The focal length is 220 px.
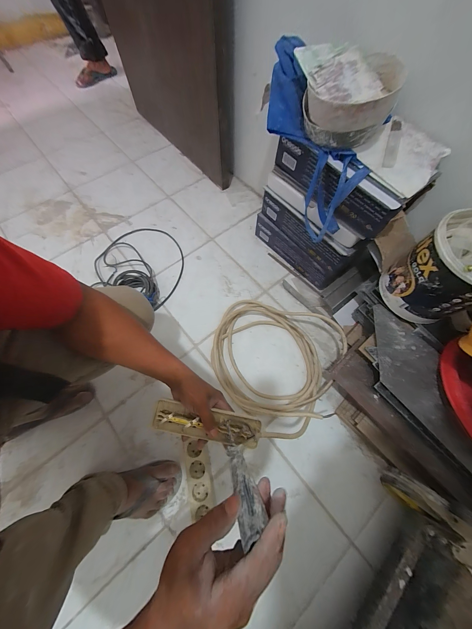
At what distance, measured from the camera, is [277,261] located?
82.1cm

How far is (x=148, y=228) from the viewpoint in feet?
2.848

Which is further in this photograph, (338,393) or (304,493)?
(338,393)

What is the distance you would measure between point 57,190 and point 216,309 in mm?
949

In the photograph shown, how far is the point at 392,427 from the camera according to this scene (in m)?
0.510

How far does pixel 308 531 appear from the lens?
0.507m

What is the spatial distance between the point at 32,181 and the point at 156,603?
146.3 cm

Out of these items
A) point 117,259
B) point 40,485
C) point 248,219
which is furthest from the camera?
point 248,219

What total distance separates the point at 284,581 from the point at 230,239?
0.955 meters

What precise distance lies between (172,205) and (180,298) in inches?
18.17

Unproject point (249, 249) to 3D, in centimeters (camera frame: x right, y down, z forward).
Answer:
(5.2, -24.9, 83.4)

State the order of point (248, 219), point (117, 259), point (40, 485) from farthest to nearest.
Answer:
point (248, 219), point (117, 259), point (40, 485)

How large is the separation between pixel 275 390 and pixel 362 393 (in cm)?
21.7

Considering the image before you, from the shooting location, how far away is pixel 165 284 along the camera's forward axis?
2.495 ft

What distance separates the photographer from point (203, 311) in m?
0.727

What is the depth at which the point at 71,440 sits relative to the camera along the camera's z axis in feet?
1.872

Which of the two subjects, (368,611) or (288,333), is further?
(288,333)

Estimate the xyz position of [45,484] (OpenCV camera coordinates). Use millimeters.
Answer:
(-472, 422, 540)

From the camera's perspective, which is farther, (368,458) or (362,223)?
(368,458)

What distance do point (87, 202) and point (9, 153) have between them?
574mm

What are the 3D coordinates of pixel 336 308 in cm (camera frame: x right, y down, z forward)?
(31.1, -2.0, 67.3)

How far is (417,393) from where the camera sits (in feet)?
1.607

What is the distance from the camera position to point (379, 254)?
55.0cm
